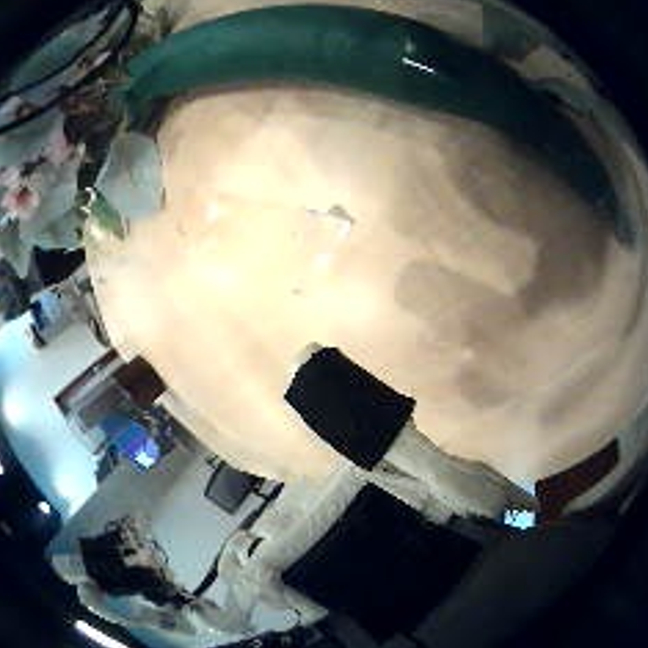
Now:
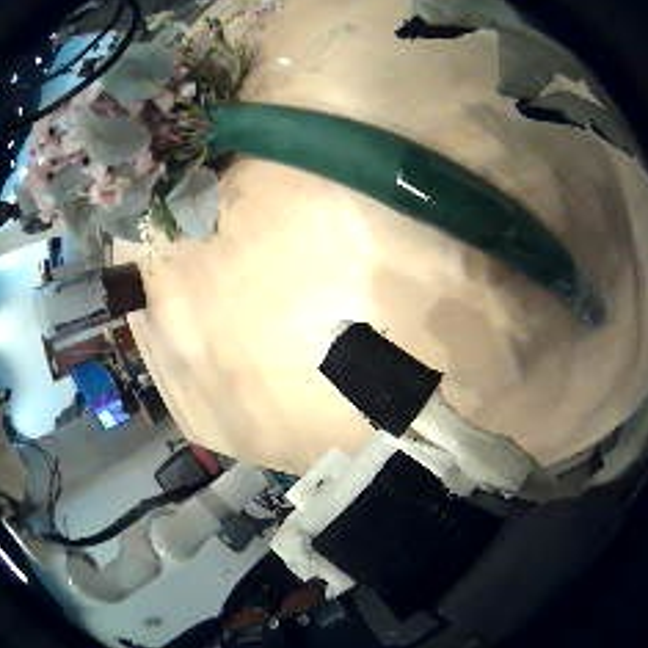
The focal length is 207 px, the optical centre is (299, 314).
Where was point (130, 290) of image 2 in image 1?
[147, 386]
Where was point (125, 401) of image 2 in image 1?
[159, 441]
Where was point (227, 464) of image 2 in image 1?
hidden
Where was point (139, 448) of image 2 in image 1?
[181, 470]
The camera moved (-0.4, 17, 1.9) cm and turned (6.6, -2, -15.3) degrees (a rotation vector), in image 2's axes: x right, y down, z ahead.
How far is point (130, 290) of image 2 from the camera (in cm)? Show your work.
In image 1: (147, 386)
Lens distortion: too large to triangulate
Depth by eye ≈ 38.2 cm
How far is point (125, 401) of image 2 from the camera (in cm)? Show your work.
In image 1: (159, 441)
Lens distortion: too large to triangulate
Depth by eye ≈ 103.8 cm
